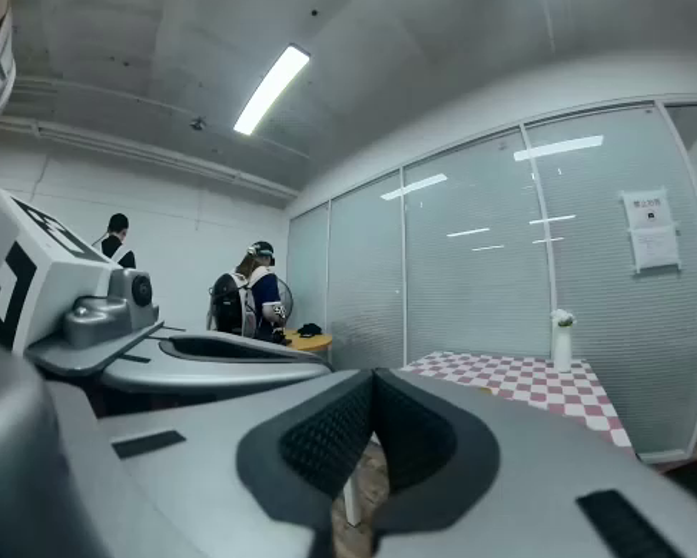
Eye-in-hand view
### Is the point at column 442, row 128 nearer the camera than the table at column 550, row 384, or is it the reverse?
table at column 550, row 384

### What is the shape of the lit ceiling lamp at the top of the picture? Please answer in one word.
Rectangular

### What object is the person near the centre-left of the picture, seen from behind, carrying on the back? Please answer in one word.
Backpack

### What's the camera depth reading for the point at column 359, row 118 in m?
2.34

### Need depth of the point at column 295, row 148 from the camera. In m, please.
3.24

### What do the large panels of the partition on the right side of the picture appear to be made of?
Frosted or textured glass

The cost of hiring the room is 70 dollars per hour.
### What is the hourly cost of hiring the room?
70 dollars per hour

